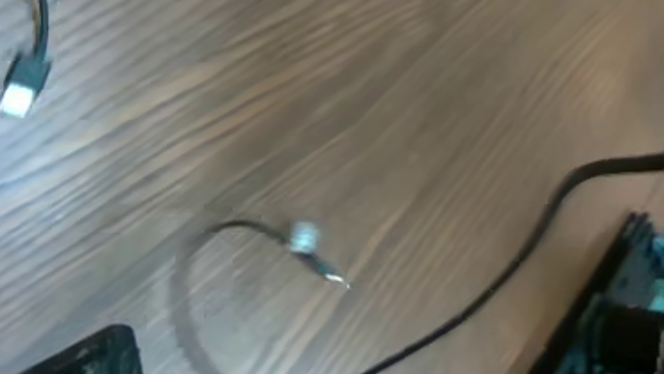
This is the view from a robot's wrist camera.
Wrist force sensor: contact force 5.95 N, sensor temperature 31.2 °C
Q: How much distance lies between the point at (516, 140) and the white plug at pixel (17, 97), point to point? Measure in m. Round it.
A: About 0.37 m.
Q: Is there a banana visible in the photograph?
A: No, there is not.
Q: Who's closer to the camera, the point at (364, 179) or the point at (503, 129)?
A: The point at (364, 179).
Q: Of the point at (516, 140) and the white plug at pixel (17, 97), which is a longer way from the camera?
A: My answer is the point at (516, 140).
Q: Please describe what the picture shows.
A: The picture shows a slightly blurry view of several dark cables, some with connectors or bare ends, on a brown wood-grain surface, with dark objects at the lower corners.
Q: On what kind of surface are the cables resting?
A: The cables are resting on a brown surface with a wood grain.
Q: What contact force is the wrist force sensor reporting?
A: 5.95 N
Q: depth of the point at (505, 203)
Measure in m. Round it.
A: Estimated at 0.49 m.
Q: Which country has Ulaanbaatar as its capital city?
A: Ulaanbaatar is the capital city of Mongolia.
